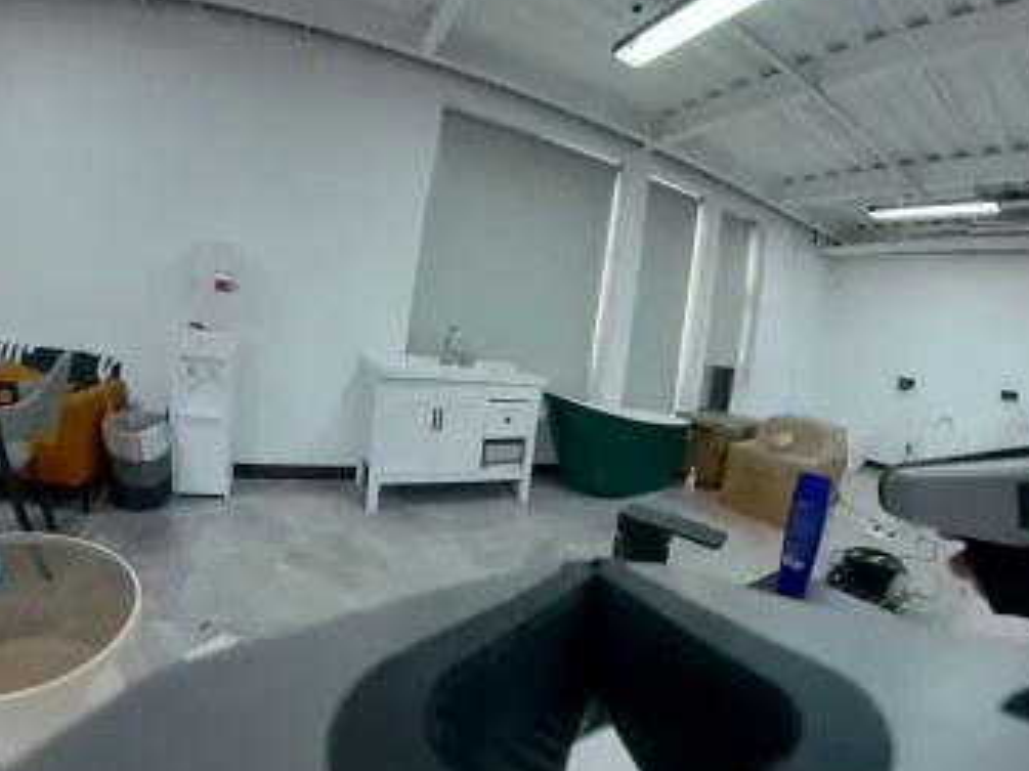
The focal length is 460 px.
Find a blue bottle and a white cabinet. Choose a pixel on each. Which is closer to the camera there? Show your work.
Blue bottle: pixel (803, 532), depth ≈ 60.8 cm
White cabinet: pixel (453, 425), depth ≈ 242.2 cm
Comparison: 60.8 < 242.2
Answer: blue bottle
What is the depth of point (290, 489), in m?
2.17
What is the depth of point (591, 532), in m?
2.37
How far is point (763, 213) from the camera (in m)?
4.40
